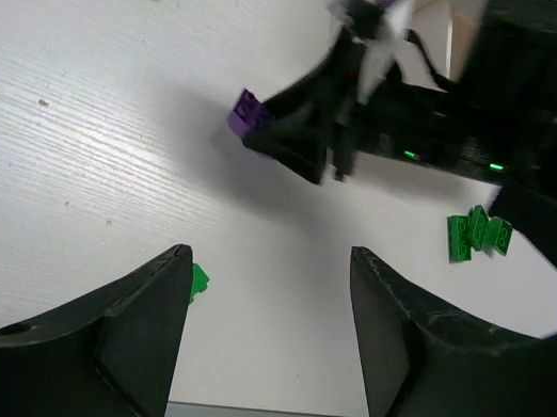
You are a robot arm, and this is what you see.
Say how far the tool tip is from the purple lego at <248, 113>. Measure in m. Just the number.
0.232
